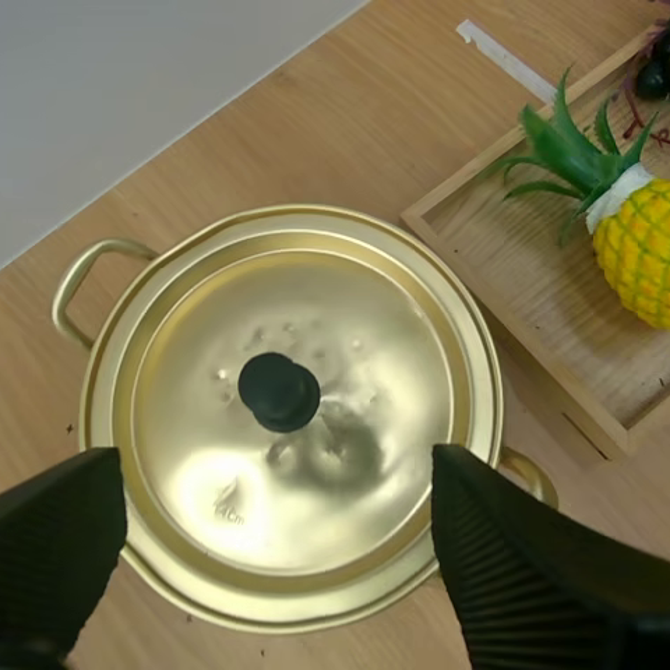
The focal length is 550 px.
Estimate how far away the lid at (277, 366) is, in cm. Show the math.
Physical size: about 16.9 cm
Endpoints: (223, 220), (369, 615)
Size in the image = sqrt((369 - 223)^2 + (615 - 220)^2) = 421 px
Depth = focal length * physical size / size in the image = 550 * 16.9 / 421 = 22.1 cm
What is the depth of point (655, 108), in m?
0.308
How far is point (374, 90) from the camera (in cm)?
34.6
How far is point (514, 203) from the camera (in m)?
0.302
